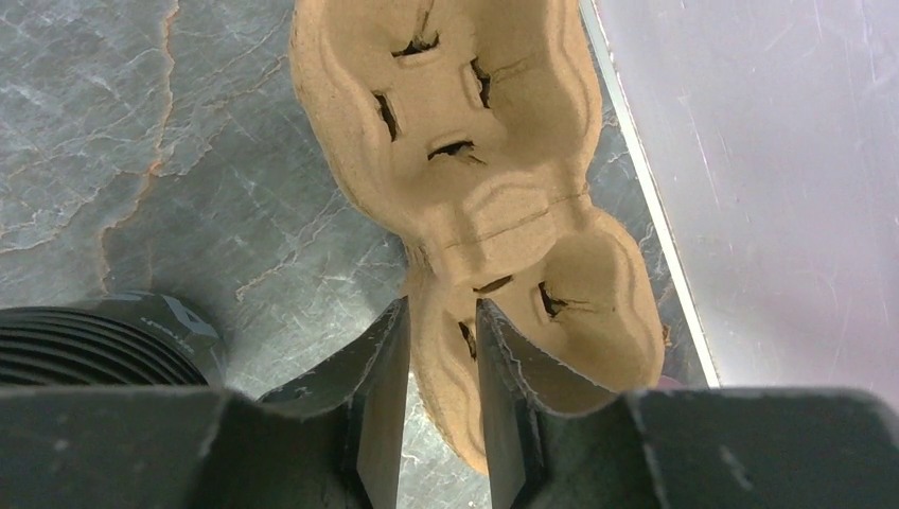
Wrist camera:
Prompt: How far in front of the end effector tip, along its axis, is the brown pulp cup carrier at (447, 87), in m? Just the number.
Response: 0.10

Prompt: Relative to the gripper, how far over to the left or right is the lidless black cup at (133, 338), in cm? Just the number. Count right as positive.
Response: -8

